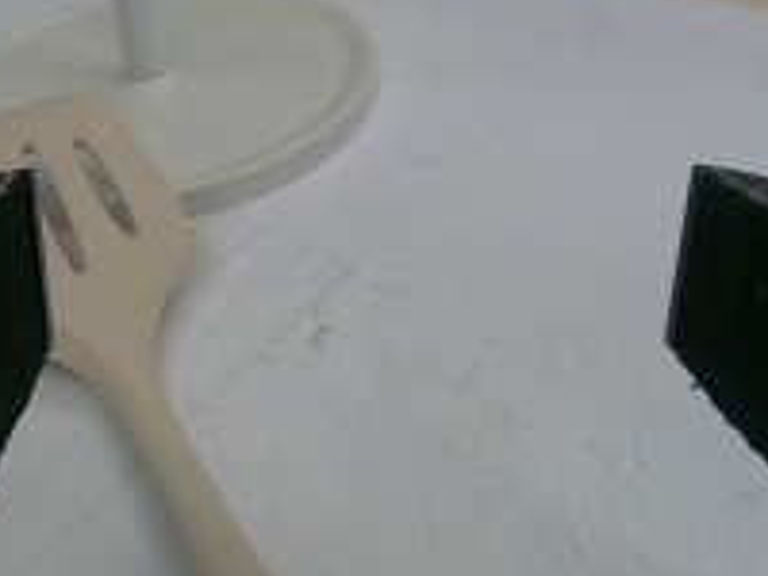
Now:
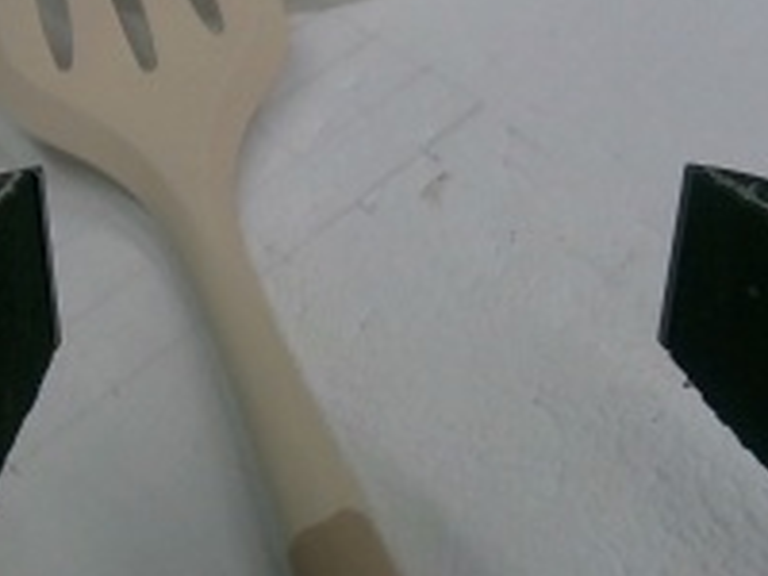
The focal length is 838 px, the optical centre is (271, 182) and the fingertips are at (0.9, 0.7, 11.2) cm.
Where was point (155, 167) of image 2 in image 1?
[91, 348]
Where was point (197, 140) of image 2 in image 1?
[124, 322]
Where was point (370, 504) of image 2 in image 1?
out of view
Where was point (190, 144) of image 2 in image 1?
[118, 326]
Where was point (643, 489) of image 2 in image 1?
[494, 543]
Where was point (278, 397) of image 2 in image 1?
[200, 512]
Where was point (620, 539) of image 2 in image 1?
out of view
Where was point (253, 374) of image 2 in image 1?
[179, 499]
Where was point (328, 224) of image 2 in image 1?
[234, 377]
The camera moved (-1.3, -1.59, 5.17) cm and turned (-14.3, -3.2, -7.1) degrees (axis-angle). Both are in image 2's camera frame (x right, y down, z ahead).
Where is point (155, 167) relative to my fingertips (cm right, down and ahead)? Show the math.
Same point in image 1: (91, 348)
Lens distortion: small
Corrected for the turn = (91, 348) rotated by (14.3, 3.2, 7.1) degrees = (136, 117)
Parallax in y = 117 − 167 = -50 px
Pixels from centre = 117 − 182 = -65 px
Depth = (focal length × move down − pixels from centre × move ahead) ÷ parallax = (838 × (-1.59) − (-65) × 5.17) ÷ (-50) = (-1332.42 − (-336.05)) ÷ (-50) = -996.37 ÷ (-50) = 19.9 cm
Right of the camera = (x − centre x) × depth ÷ focal length = (155 − 271) × 19.9 ÷ 838 = -2.8 cm
Down from the camera = (y − centre y) × depth ÷ focal length = (167 − 182) × 19.9 ÷ 838 = -0.4 cm
From the fingertips = (right, down, depth) − fingertips = (-2.8, -0.4, 19.9) − (0.9, 0.7, 11.2) = (-3.7, -1.1, 8.7) cm
Would the fingertips close on that exact spot? no
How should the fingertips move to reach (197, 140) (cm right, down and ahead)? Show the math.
Same point in image 1: (124, 322)
Lens distortion: small
Corrected for the turn = (124, 322) rotated by (14.3, 3.2, 7.1) degrees = (170, 96)
Parallax in y = 96 − 140 = -44 px
Pixels from centre = 96 − 182 = -86 px
Depth = (focal length × move down − pixels from centre × move ahead) ÷ parallax = (838 × (-1.59) − (-86) × 5.17) ÷ (-44) = (-1332.42 − (-444.62)) ÷ (-44) = -887.8 ÷ (-44) = 20.2 cm
Right of the camera = (x − centre x) × depth ÷ focal length = (197 − 271) × 20.2 ÷ 838 = -1.8 cm
Down from the camera = (y − centre y) × depth ÷ focal length = (140 − 182) × 20.2 ÷ 838 = -1.0 cm
From the fingertips = (right, down, depth) − fingertips = (-1.8, -1.0, 20.2) − (0.9, 0.7, 11.2) = (-2.7, -1.7, 9.0) cm
Would the fingertips close on that exact spot? no
